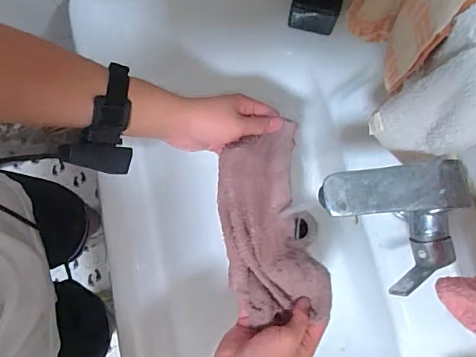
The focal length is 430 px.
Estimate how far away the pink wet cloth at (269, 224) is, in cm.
48.7
